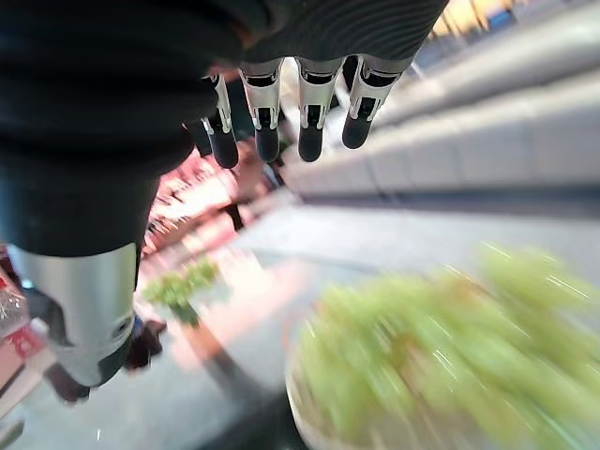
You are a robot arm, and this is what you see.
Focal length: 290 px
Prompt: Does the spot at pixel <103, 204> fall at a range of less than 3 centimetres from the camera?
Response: No.

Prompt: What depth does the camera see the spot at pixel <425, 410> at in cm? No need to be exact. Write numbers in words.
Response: Eighteen centimetres.

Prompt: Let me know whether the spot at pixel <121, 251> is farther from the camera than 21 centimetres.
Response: No.

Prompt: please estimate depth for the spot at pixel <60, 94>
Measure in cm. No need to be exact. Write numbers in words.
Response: Five centimetres.

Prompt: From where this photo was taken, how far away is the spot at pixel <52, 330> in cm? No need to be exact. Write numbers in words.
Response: Twelve centimetres.

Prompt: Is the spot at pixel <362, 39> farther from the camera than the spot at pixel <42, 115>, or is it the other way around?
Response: The spot at pixel <362, 39>.

